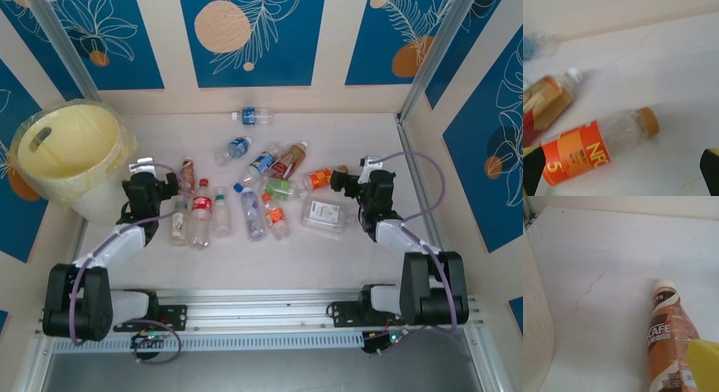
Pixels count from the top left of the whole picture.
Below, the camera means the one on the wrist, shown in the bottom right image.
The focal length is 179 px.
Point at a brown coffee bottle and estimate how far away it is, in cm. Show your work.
Location: (669, 333)
Edges: (647, 336), (699, 336)
Size in the image = 699 - 647 = 52 px
Physical size: about 5.7 cm
Distance = focal length * physical size / size in the image = 179 * 5.7 / 52 = 19.6 cm
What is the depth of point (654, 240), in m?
0.38
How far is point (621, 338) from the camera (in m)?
0.25
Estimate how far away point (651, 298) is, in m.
0.29
